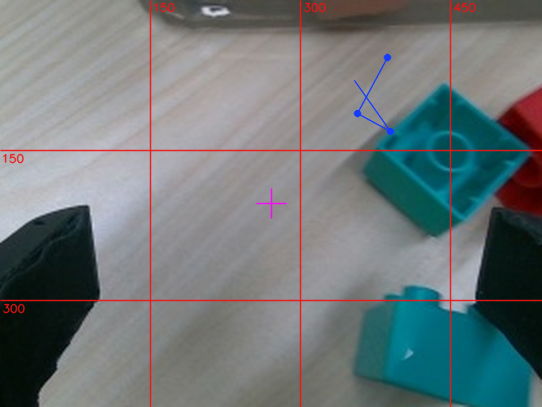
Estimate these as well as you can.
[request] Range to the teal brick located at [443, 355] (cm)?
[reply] About 11 cm.
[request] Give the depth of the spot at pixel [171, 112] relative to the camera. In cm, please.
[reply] About 15 cm.
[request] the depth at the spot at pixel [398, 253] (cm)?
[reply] About 14 cm.
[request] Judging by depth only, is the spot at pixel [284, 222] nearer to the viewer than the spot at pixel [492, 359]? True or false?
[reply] False.
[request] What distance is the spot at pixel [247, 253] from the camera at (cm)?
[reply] About 13 cm.
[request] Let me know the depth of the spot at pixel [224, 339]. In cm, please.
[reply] About 13 cm.
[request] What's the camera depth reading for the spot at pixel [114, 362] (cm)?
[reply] About 12 cm.
